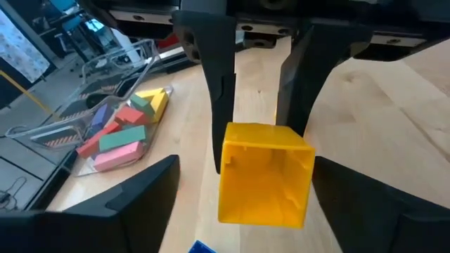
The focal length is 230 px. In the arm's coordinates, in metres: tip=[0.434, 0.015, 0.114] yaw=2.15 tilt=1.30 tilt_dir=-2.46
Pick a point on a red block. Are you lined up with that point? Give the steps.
Red block: at (129, 116)
Spot straight below the gripper: (247, 168)
Offset right in the picture ~ -0.214 m
Offset up in the picture ~ 0.249 m
Picture right, in the arm's axes = (cos(yaw), sin(yaw)) = (cos(2.15), sin(2.15)) = (-0.547, 0.837)
Picture up, in the arm's axes = (-sin(yaw), cos(yaw)) = (-0.837, -0.547)
Move = offset right * picture right + offset up * picture up = -0.214 * (-0.547, 0.837) + 0.249 * (-0.837, -0.547) = (-0.091, -0.315) m
Goal = tip + move = (0.434, 0.015) + (-0.091, -0.315) = (0.343, -0.300) m
Length of the move = sqrt((-0.091)**2 + (-0.315)**2) = 0.328 m
Lined up (within 0.02 m)? 0.328 >= 0.02, so no
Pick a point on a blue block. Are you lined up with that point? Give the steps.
Blue block: at (103, 113)
Spot straight below the gripper: (247, 168)
Offset right in the picture ~ -0.270 m
Offset up in the picture ~ 0.271 m
Picture right, in the arm's axes = (cos(yaw), sin(yaw)) = (cos(2.15), sin(2.15)) = (-0.547, 0.837)
Picture up, in the arm's axes = (-sin(yaw), cos(yaw)) = (-0.837, -0.547)
Move = offset right * picture right + offset up * picture up = -0.270 * (-0.547, 0.837) + 0.271 * (-0.837, -0.547) = (-0.079, -0.374) m
Goal = tip + move = (0.434, 0.015) + (-0.079, -0.374) = (0.355, -0.359) m
Length of the move = sqrt((-0.079)**2 + (-0.374)**2) = 0.382 m
Lined up (within 0.02 m)? 0.382 >= 0.02, so no
